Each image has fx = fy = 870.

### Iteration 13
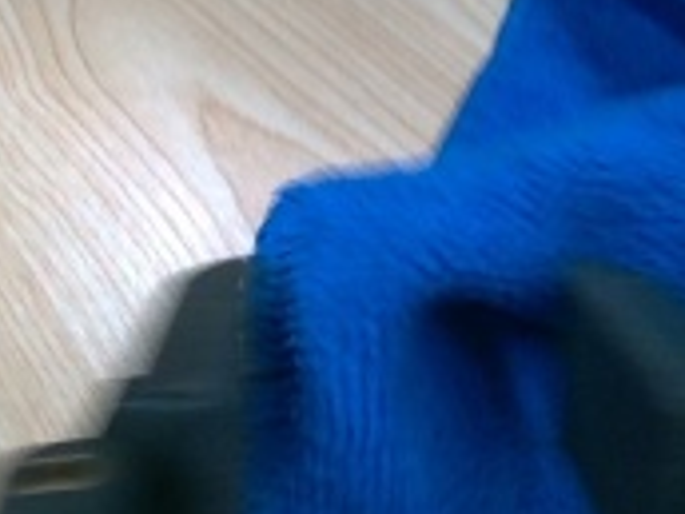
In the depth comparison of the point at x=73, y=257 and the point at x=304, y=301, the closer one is the point at x=304, y=301.

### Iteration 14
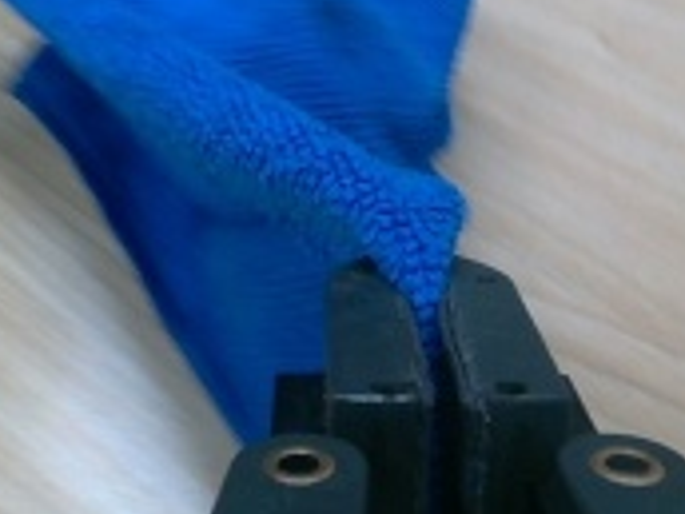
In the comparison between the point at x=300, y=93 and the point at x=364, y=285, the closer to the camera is the point at x=364, y=285.
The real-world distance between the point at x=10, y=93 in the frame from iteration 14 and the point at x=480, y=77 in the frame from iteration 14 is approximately 14.2 cm.

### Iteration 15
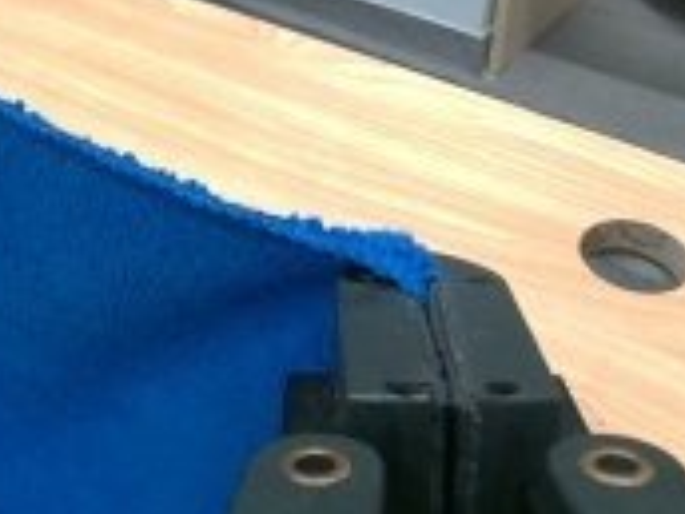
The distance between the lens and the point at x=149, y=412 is 14.1 cm.
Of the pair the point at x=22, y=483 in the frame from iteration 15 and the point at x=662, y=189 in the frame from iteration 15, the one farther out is the point at x=662, y=189 in the frame from iteration 15.

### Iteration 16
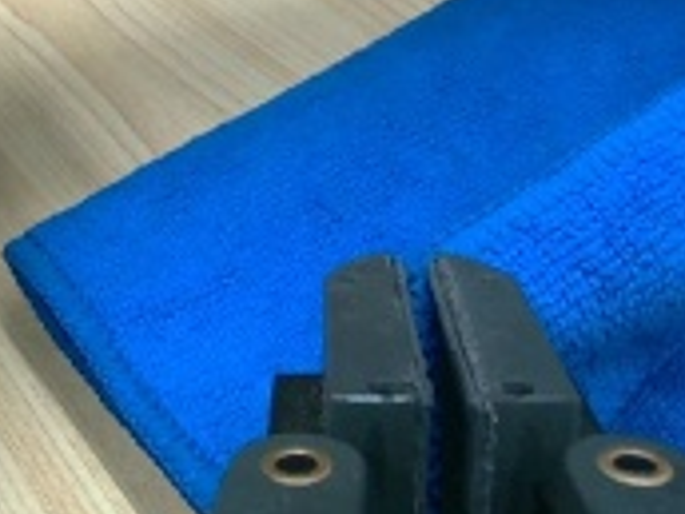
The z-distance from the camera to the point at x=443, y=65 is 22.1 cm.

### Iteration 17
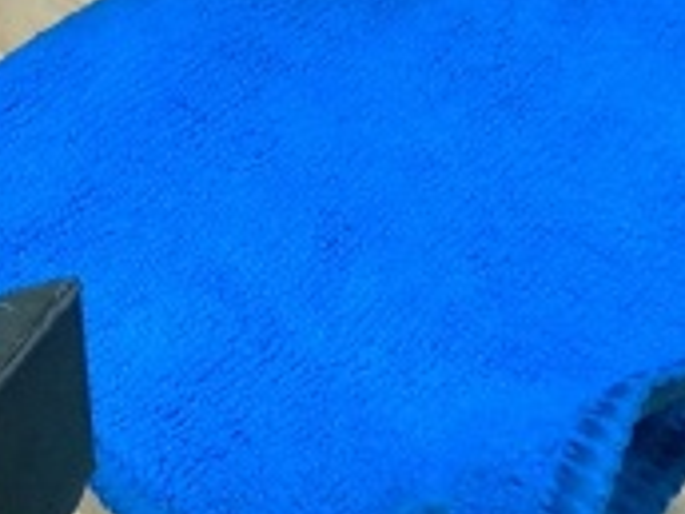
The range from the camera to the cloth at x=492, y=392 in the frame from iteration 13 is 10.5 cm.
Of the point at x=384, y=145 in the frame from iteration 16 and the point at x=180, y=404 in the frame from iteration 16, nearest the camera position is the point at x=180, y=404 in the frame from iteration 16.
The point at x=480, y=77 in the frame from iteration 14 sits 26.5 cm from the camera.
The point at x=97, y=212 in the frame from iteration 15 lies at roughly 12.1 cm from the camera.
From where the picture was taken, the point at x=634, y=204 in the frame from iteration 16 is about 12.9 cm away.
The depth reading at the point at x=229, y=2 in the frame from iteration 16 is 24.9 cm.
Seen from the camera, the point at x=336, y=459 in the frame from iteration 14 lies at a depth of 6.9 cm.
